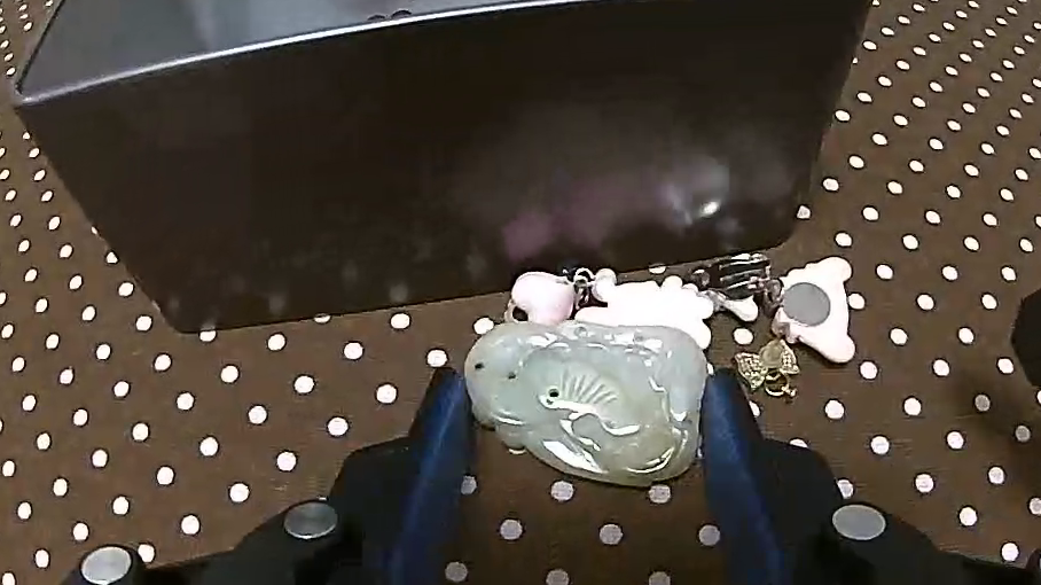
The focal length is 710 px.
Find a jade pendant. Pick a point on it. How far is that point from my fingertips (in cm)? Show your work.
Where the fingertips would meet: pixel (585, 400), depth ≈ 13.1 cm
Jade pendant: pixel (584, 412), depth ≈ 11.7 cm
Forward = object depth - fingertip depth = 11.7 - 13.1 = -1.4 cm
Right of the fingertips ≈ 0.0 cm
Down from the fingertips ≈ -0.1 cm
Total distance = sqrt(forward^2 + right^2 + down^2) = sqrt((-1.4)^2 + 0.0^2 + (-0.1)^2) = 1.4 cm
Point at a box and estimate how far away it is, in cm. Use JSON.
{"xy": [423, 148], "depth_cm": 10.7}
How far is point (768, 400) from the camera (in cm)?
12.7
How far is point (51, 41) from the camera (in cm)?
9.4
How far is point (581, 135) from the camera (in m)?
0.113
